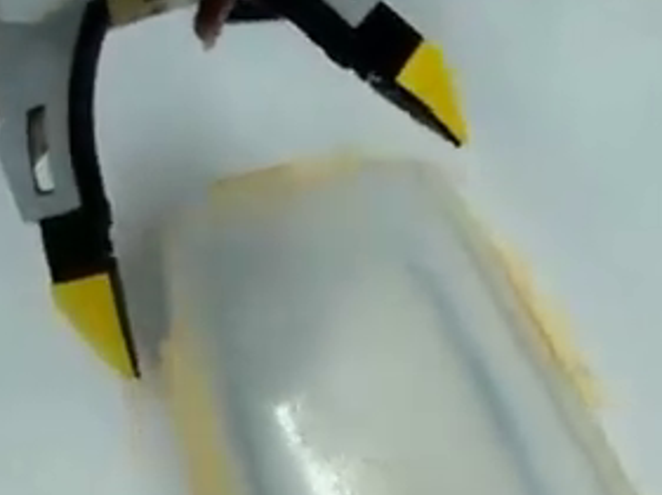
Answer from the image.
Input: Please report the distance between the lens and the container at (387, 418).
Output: 20 centimetres
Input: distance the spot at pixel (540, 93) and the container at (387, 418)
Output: 27 centimetres
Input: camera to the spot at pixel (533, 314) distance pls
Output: 22 centimetres
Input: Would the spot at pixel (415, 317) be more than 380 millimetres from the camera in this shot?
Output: No
